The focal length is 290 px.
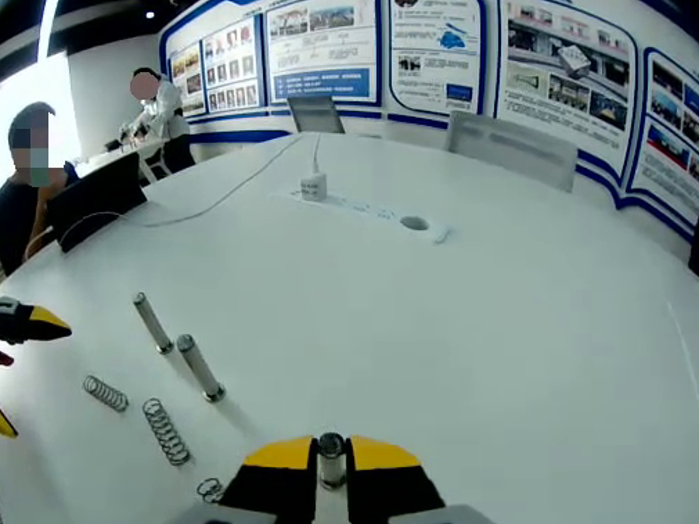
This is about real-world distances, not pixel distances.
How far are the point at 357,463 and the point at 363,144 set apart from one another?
0.879m

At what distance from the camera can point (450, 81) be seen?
5.265 feet

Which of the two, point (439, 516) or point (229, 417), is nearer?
point (439, 516)

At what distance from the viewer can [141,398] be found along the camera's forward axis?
16.2 centimetres

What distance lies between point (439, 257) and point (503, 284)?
80 millimetres

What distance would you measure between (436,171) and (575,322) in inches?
18.94

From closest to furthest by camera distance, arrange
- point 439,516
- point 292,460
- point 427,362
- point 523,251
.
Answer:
point 439,516 < point 292,460 < point 427,362 < point 523,251

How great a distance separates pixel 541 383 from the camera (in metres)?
0.183

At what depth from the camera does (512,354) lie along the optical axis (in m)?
0.209

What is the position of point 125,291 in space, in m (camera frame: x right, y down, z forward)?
(-0.262, 0.026, 0.268)

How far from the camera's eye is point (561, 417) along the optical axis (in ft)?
0.508

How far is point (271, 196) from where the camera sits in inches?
18.81

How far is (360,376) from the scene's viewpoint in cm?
19.4

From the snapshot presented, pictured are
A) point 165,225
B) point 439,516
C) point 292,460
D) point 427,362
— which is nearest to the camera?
point 439,516

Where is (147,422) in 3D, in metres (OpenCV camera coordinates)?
(-0.144, 0.109, 0.147)

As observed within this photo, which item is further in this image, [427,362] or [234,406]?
[427,362]

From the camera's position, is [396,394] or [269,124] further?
[269,124]

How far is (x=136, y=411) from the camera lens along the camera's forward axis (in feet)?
0.499

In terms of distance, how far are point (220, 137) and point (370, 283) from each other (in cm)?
358.6

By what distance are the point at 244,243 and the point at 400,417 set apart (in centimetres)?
27.3

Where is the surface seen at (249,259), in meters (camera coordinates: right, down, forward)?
(-0.112, -0.004, 0.316)

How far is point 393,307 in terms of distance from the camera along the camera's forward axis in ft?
0.840

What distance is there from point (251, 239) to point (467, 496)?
1.144 feet
